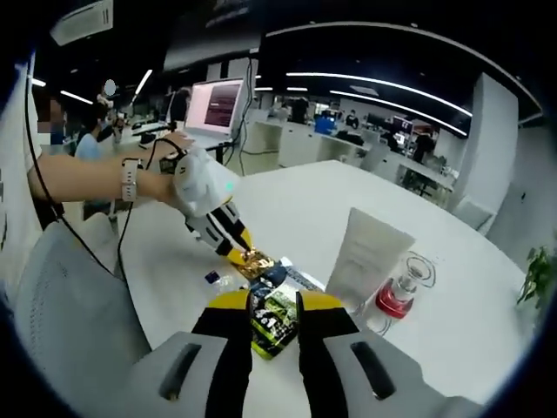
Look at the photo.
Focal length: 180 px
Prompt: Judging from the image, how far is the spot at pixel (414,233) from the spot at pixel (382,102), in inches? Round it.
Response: about 199 in

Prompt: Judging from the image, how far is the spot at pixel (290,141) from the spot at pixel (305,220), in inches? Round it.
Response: about 102 in

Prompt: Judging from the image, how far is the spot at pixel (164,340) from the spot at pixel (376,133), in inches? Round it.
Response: about 144 in

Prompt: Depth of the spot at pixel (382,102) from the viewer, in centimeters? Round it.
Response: about 375 cm

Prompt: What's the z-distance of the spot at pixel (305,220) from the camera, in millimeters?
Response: about 473 mm

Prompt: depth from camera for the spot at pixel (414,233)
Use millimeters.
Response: about 471 mm

